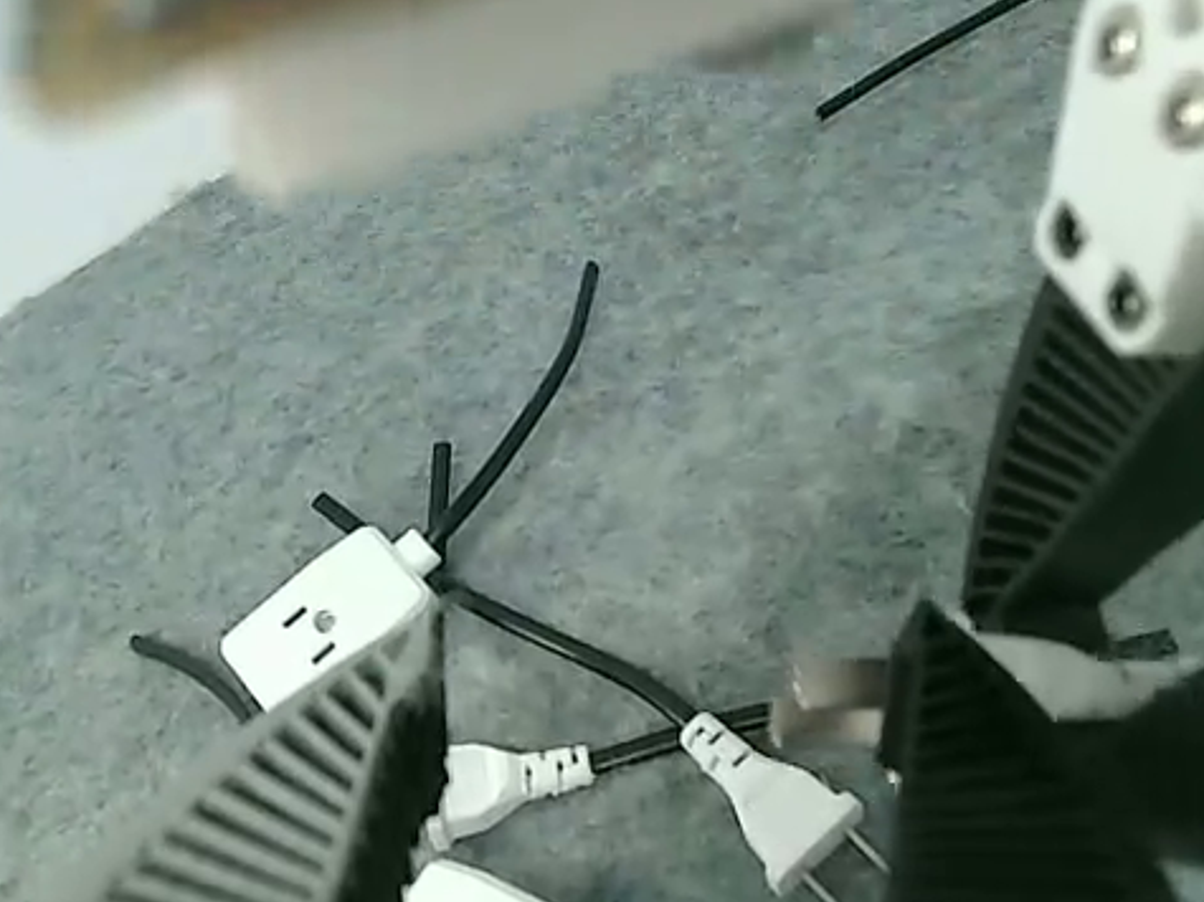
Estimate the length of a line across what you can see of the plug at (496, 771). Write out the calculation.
Real size ≈ 1.6 cm
Endpoints: (485, 746), (514, 810)
Size in pixels = sqrt((514 - 485)^2 + (810 - 746)^2) = 70 px
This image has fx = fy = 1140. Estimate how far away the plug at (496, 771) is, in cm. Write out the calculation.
Depth = focal length * real size / size in pixels = 1140 * 1.6 / 70 = 26.1 cm
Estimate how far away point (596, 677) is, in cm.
27.9
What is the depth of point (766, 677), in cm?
26.6
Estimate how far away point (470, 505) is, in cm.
30.3
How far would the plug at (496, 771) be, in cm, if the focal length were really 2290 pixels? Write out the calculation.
Depth = focal length * real size / size in pixels = 2290 * 1.6 / 70 = 52.3 cm
